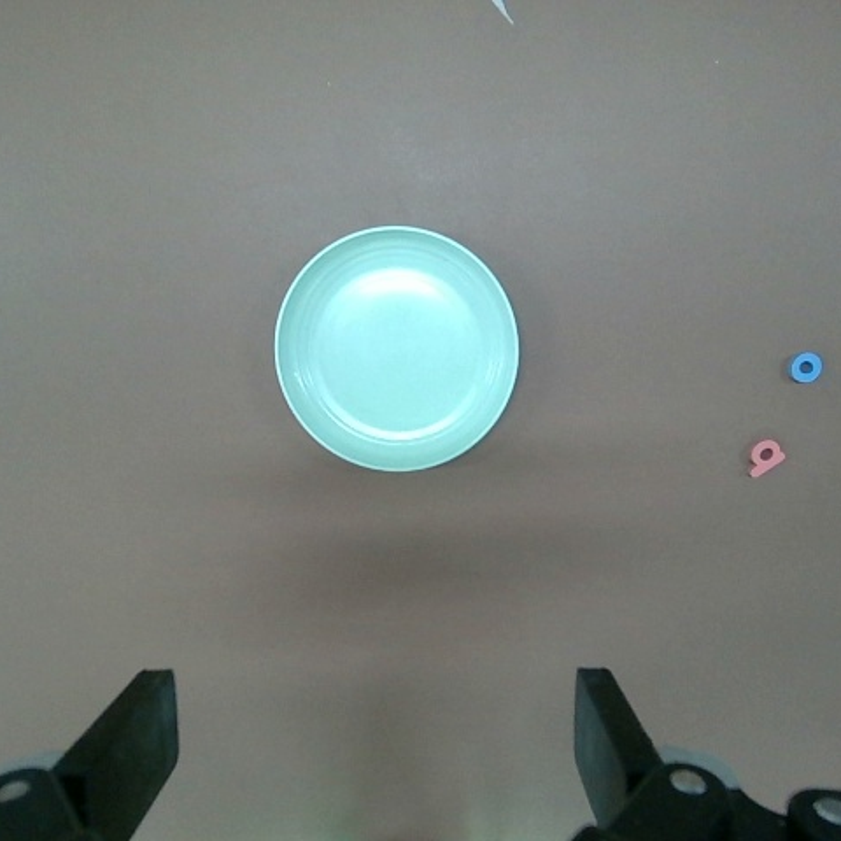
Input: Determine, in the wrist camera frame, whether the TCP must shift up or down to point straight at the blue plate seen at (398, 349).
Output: up
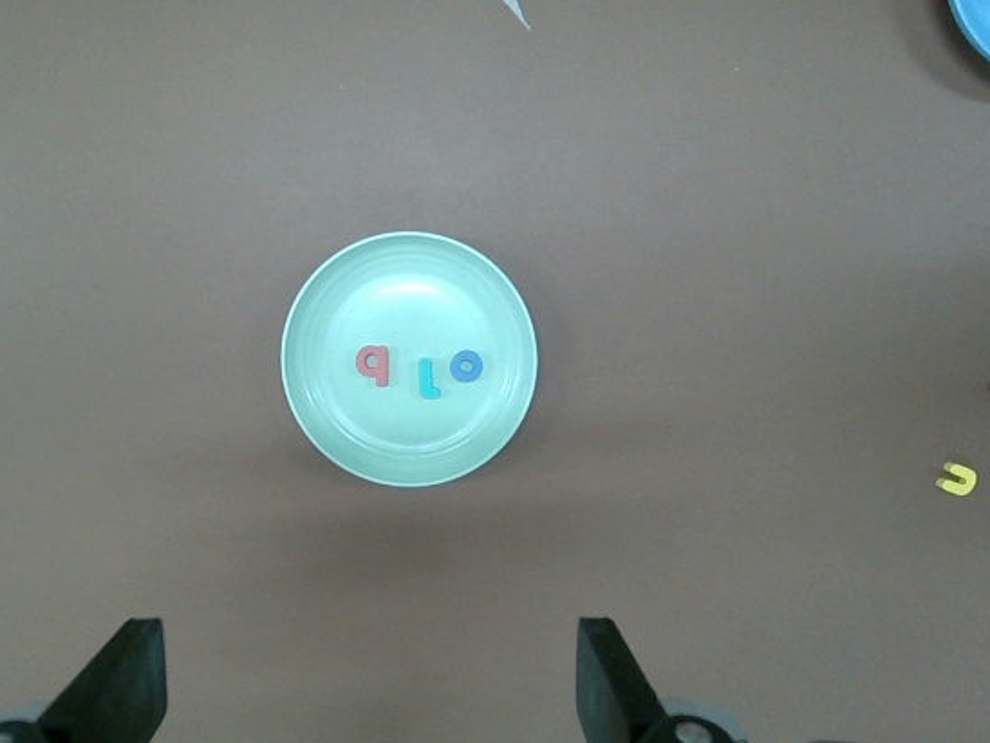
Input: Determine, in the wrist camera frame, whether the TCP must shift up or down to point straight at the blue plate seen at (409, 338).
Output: up
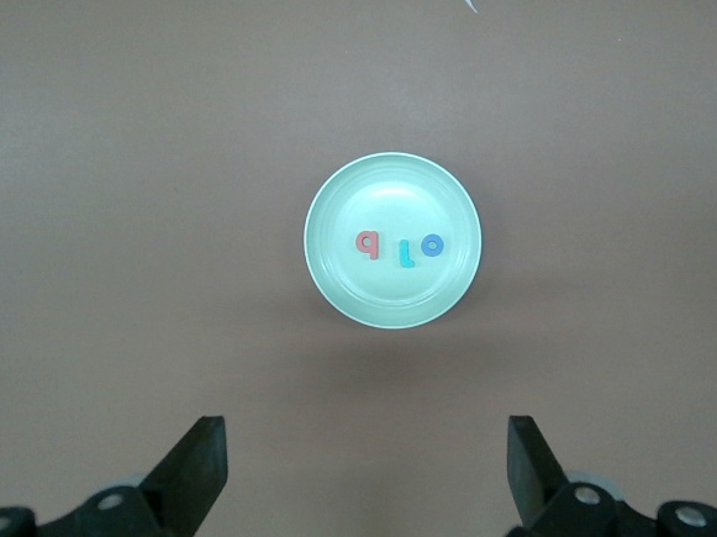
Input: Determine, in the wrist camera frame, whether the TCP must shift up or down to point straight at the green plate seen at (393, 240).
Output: up
